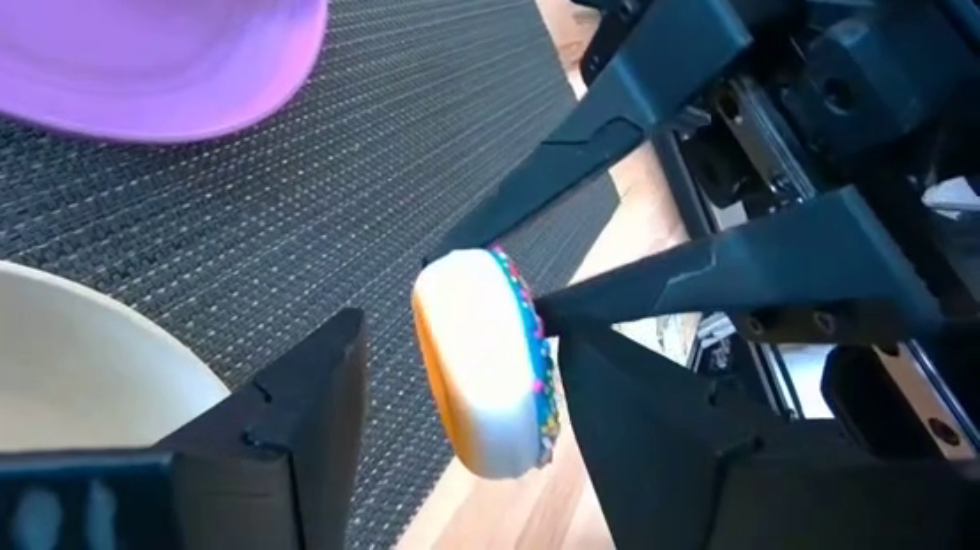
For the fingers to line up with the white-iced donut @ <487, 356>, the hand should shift 0.2 centimetres right.
